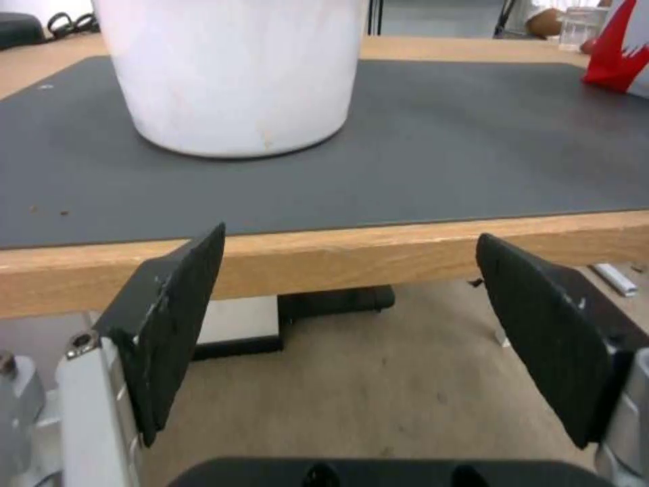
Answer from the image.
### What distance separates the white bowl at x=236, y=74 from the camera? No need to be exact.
Around 22 cm.

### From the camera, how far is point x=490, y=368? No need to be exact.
Around 114 cm.

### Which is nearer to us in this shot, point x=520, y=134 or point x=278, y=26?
Point x=278, y=26.

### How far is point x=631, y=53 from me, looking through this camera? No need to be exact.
Around 42 cm.

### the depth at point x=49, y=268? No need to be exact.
Around 17 cm.

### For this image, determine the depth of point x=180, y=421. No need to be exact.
Around 97 cm.

